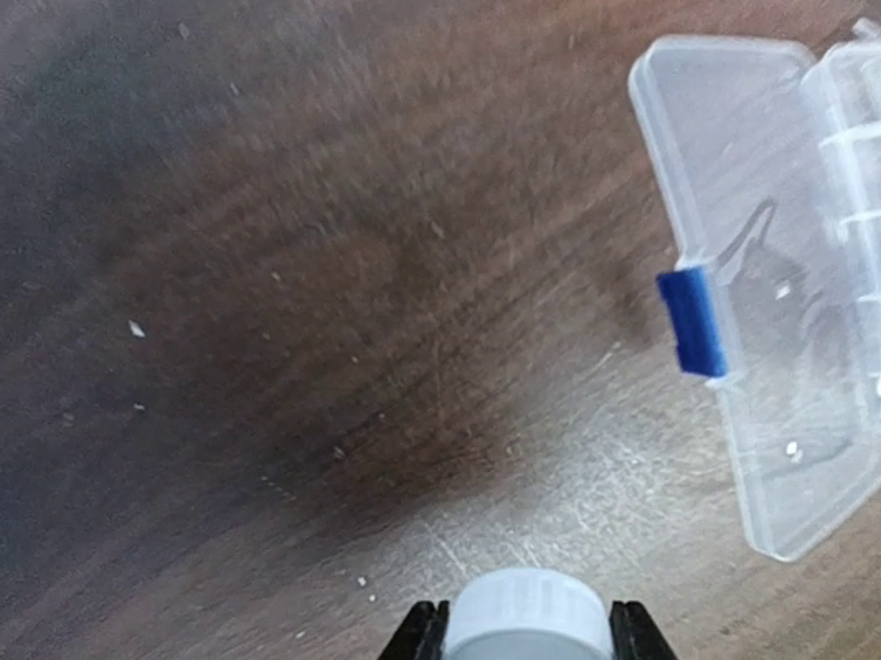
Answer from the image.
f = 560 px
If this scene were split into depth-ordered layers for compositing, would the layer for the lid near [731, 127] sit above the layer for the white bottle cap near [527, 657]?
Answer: no
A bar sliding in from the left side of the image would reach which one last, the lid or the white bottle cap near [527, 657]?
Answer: the lid
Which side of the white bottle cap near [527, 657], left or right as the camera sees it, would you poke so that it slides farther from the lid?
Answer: right
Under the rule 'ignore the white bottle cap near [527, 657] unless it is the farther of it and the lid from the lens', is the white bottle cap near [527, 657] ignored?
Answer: yes
